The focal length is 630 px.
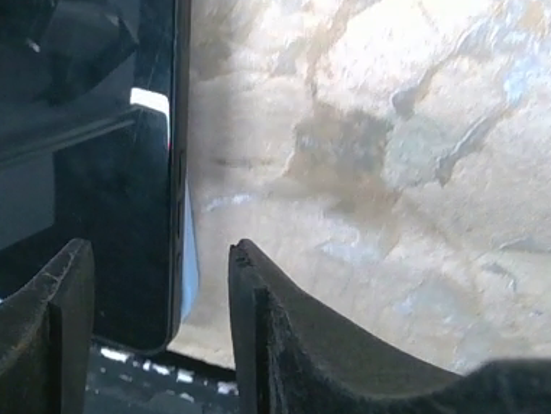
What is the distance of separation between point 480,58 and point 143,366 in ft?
0.477

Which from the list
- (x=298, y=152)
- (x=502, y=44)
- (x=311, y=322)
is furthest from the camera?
(x=298, y=152)

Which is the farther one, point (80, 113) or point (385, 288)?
point (385, 288)

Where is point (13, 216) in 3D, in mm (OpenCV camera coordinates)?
(-83, 3, 189)

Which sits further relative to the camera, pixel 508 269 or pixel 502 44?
pixel 508 269

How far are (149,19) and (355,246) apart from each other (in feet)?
0.284

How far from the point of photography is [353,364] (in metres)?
0.080

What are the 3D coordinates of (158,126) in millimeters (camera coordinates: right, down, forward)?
(-32, -22, 166)

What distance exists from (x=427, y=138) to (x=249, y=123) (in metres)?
0.047

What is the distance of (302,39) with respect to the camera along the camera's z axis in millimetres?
166

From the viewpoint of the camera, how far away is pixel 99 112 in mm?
168

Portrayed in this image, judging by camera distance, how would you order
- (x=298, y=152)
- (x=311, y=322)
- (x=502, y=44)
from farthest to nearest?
(x=298, y=152) > (x=502, y=44) > (x=311, y=322)

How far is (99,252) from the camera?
7.28 inches

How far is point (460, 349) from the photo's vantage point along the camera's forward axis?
7.76 inches

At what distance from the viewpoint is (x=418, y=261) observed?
18.7cm

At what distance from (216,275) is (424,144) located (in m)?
0.075

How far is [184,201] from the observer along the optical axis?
0.190m

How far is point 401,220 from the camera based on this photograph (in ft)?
0.600

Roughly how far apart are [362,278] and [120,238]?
2.84 inches

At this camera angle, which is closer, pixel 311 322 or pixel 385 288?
pixel 311 322

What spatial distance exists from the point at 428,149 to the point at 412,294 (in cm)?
4.5

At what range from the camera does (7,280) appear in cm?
19.9

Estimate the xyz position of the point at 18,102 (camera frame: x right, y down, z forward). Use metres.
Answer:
(-0.075, -0.030, 0.172)
